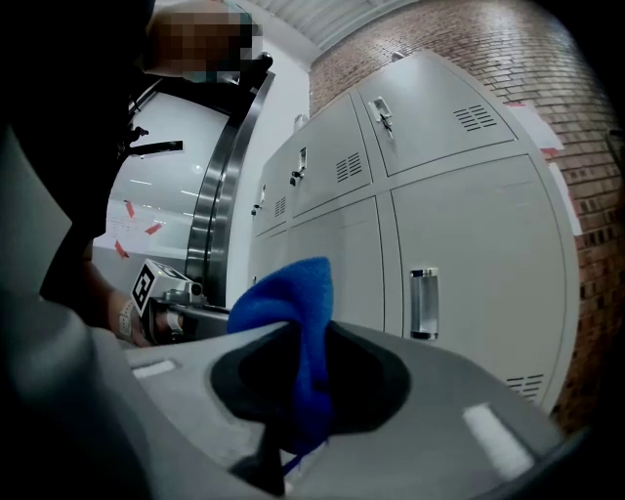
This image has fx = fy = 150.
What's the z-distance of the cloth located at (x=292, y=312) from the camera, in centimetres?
10.2 cm
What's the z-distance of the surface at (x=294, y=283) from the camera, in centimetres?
10.6 cm
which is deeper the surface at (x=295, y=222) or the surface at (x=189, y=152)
The surface at (x=189, y=152)
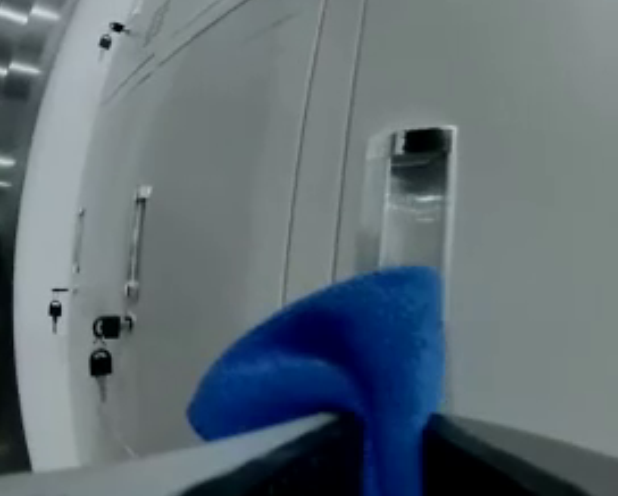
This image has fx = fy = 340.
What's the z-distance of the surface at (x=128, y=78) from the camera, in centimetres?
47.5 cm
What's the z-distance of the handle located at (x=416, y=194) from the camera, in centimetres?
13.5 cm
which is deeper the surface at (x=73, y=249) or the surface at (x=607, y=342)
The surface at (x=73, y=249)
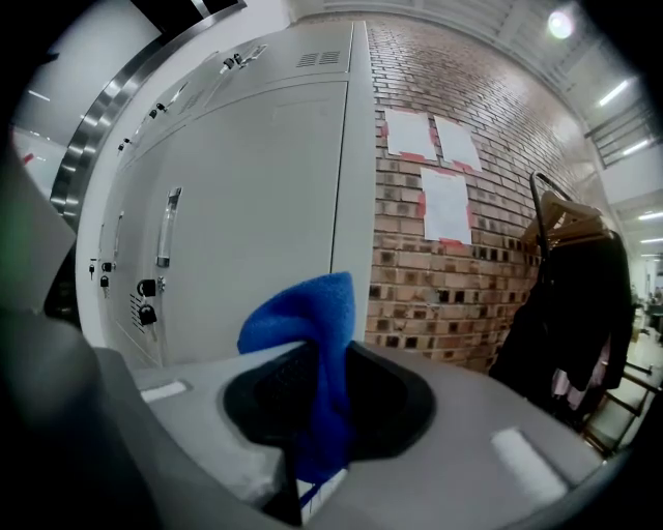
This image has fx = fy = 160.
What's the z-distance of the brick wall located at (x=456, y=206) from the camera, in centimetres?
50.8 cm
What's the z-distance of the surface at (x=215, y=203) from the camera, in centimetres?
14.4 cm
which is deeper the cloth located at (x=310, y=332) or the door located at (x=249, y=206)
The door
